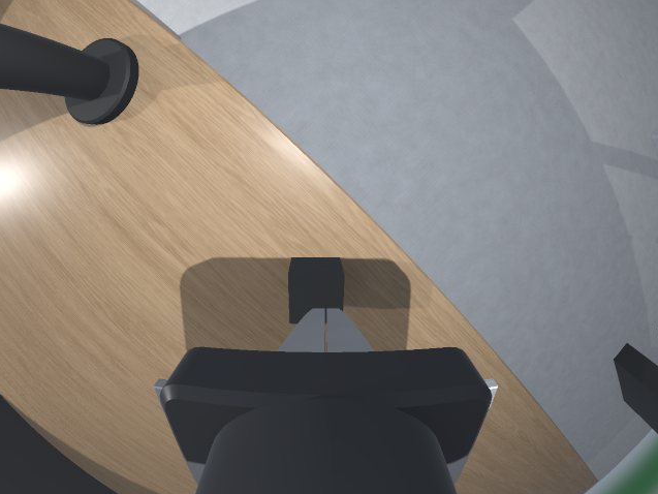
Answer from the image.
Tell me which of the block located at (x=314, y=285) and the spot at pixel (x=314, y=149) sits nearer to the lens.
A) the block located at (x=314, y=285)
B) the spot at pixel (x=314, y=149)
Answer: A
How far from the camera would you say the spot at pixel (x=300, y=112) is?
A) 208.9 centimeters
B) 139.2 centimeters
C) 313.6 centimeters
D) 92.7 centimeters
Answer: D
camera to the spot at pixel (x=247, y=33) distance pls
A) 137.2 centimeters
B) 84.1 centimeters
Answer: B
I'm trying to figure out how much farther back the spot at pixel (x=457, y=4) is than the spot at pixel (x=74, y=482). Any idea?
A) 39.8 centimeters
B) 19.0 centimeters
C) 57.5 centimeters
D) 27.5 centimeters
Answer: A
Tell me if the spot at pixel (x=283, y=172) is beyond 20 centimeters from the camera.
A) No
B) Yes
Answer: B
How far is the block located at (x=314, y=285) from the spot at pixel (x=247, y=33)?
A) 218.5 centimeters
B) 145.6 centimeters
C) 97.1 centimeters
Answer: C
Estimate the distance from the camera to the spot at pixel (x=273, y=190).
A) 48.3 centimeters
B) 9.0 centimeters
C) 15.8 centimeters
D) 27.6 centimeters
Answer: D
